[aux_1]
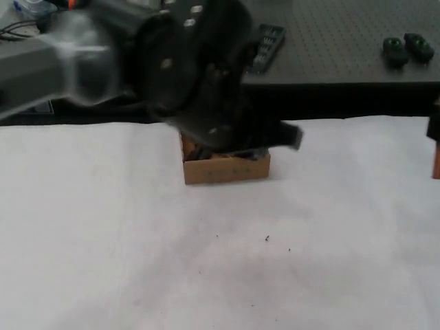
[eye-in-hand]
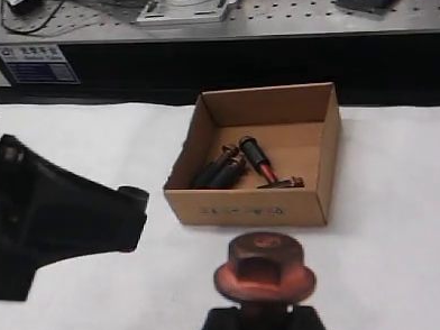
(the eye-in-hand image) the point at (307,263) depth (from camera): 18.7in.
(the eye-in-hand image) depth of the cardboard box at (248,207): 19.6in.
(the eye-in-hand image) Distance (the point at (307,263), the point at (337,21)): 10.6in.
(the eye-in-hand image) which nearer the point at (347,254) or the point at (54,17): The point at (347,254).
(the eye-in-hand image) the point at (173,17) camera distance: 26.7in.
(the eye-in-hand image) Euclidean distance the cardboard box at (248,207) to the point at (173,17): 11.5in.
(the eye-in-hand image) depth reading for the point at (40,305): 20.8in.
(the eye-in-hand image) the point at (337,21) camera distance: 23.2in.
